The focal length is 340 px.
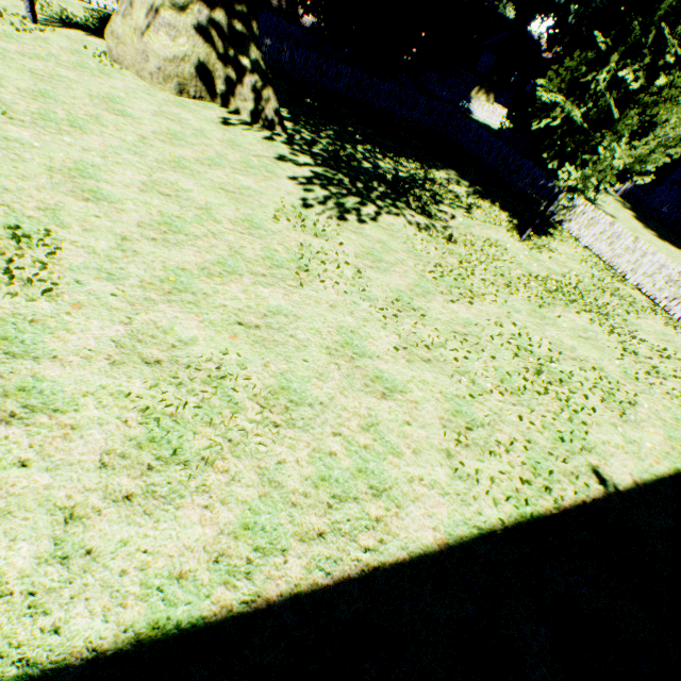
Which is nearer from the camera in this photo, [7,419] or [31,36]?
[7,419]

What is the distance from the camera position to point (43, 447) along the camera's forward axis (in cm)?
302

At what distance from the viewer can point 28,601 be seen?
2379mm

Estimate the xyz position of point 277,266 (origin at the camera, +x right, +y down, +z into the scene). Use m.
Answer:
(-1.12, -1.31, 6.04)

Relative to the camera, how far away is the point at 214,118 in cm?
991

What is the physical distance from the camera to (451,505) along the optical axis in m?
4.00

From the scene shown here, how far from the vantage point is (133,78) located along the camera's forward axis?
994cm

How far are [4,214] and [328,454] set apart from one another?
5516 millimetres

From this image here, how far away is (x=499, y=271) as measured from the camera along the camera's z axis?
9344 millimetres

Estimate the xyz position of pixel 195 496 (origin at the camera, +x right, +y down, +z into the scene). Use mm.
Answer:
(-1350, 1449, 3164)

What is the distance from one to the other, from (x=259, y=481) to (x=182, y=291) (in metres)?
2.94

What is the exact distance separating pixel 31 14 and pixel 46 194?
9.74m

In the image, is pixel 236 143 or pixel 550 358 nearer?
pixel 550 358

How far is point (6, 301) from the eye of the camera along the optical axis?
12.6 ft

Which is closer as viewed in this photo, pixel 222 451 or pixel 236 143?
pixel 222 451

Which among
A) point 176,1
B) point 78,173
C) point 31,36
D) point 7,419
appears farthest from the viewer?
point 31,36

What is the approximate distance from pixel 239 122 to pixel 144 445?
10.5m

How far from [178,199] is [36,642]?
633cm

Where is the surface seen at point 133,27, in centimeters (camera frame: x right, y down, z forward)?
(-579, -877, 953)

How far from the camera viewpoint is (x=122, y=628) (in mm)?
2443

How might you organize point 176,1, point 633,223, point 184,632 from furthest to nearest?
point 633,223, point 176,1, point 184,632

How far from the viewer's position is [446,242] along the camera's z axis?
30.7 feet

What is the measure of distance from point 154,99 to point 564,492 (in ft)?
42.3
